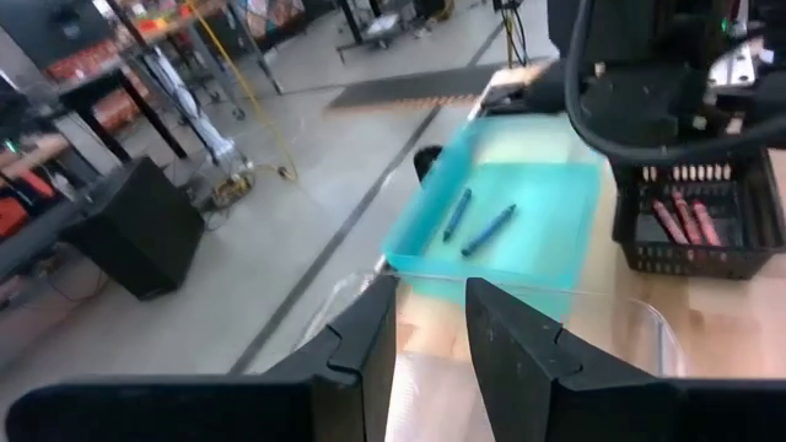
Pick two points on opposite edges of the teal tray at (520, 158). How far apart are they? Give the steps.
Real size ≈ 19.7 cm
Opposite edges: (421, 188), (596, 206)
Size in the image = √((596 - 421)² + (206 - 188)²) = 176 px
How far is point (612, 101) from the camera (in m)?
0.227
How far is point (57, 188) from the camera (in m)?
2.209
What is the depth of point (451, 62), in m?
3.218
